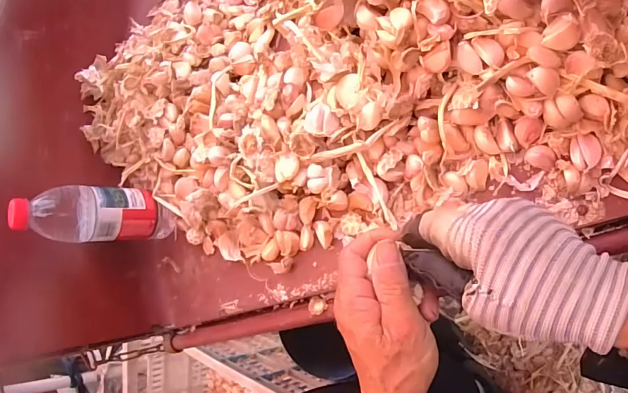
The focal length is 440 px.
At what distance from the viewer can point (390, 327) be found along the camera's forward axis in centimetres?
24.5

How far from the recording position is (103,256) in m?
0.492

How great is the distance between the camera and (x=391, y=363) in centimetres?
23.9

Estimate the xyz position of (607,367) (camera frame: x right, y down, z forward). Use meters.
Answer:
(0.179, 0.105, 0.210)

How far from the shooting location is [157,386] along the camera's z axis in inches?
37.46

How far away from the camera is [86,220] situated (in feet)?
1.476

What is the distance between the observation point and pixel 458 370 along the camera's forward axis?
25.23 inches

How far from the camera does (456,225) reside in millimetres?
226

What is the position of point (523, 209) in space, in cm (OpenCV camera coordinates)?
(11.7, 0.5, 22.4)

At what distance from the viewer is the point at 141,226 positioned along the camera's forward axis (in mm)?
502

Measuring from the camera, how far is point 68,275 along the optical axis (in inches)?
17.45

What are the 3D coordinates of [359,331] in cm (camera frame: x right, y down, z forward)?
(2.6, 8.0, 25.1)
